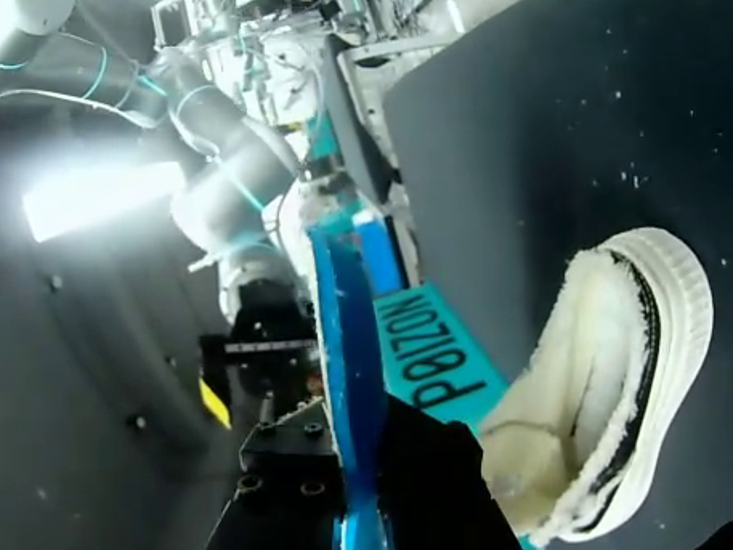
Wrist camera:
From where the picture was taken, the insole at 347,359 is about 8.2 cm away.
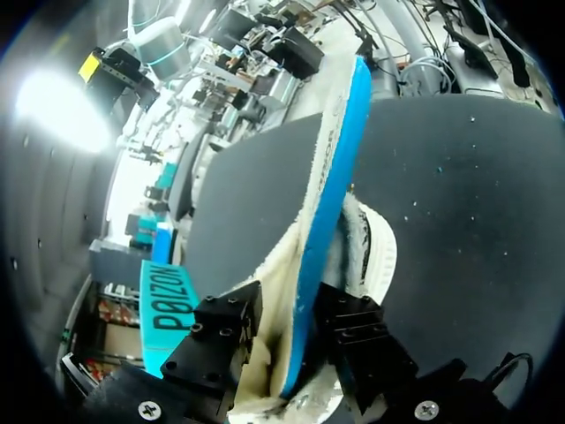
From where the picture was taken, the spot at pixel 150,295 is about 31.5 cm away.
